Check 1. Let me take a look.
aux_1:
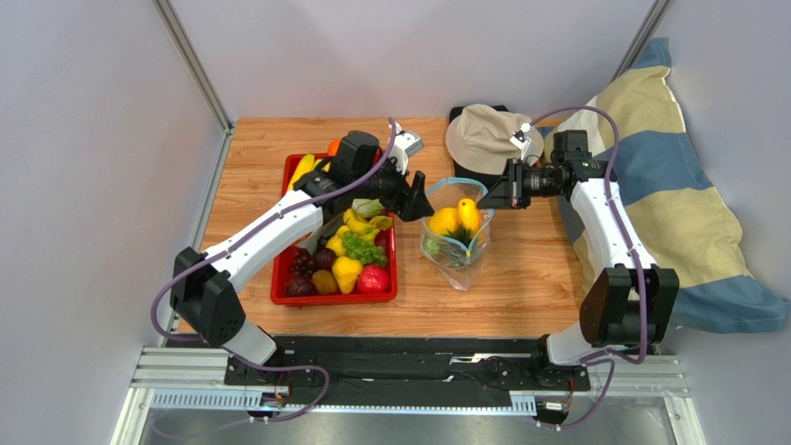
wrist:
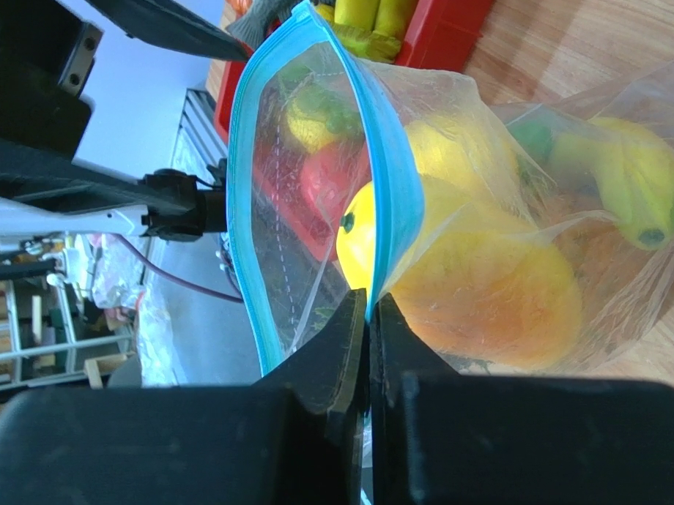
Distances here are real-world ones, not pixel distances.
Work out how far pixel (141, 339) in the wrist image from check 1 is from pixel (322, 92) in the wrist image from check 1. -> 962 millimetres.
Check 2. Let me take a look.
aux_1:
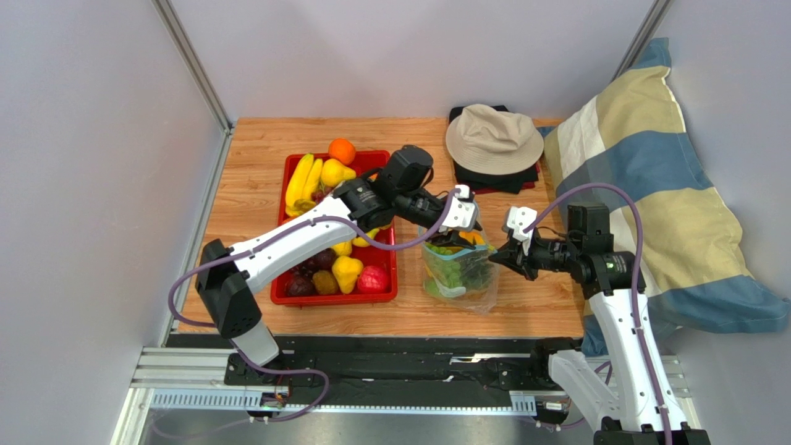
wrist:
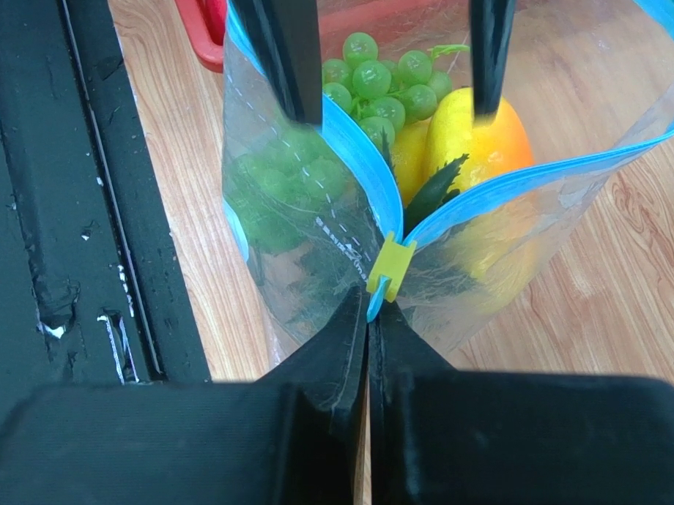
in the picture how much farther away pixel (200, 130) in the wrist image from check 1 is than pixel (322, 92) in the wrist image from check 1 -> 663 millimetres.
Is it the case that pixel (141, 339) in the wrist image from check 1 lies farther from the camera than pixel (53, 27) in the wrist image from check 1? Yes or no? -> Yes.
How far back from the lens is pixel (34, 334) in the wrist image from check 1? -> 4115 millimetres.
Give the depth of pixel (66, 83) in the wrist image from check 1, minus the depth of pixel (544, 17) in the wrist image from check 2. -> -186 millimetres.
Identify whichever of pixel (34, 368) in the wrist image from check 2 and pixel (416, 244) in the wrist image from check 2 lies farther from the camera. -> Pixel (34, 368) in the wrist image from check 2.
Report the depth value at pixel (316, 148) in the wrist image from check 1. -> 182 millimetres.
